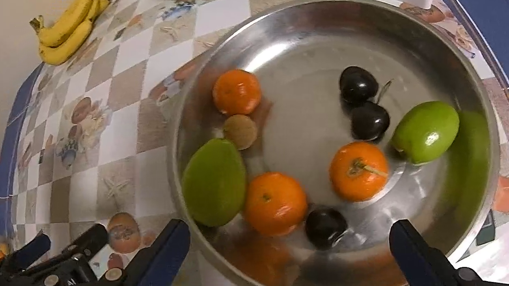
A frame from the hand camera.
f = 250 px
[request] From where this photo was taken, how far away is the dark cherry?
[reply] Roughly 0.143 m.
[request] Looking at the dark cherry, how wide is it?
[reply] Roughly 0.027 m.
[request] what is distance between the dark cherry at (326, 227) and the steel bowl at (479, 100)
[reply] Roughly 0.140 m.
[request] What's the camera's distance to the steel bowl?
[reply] Roughly 0.135 m.
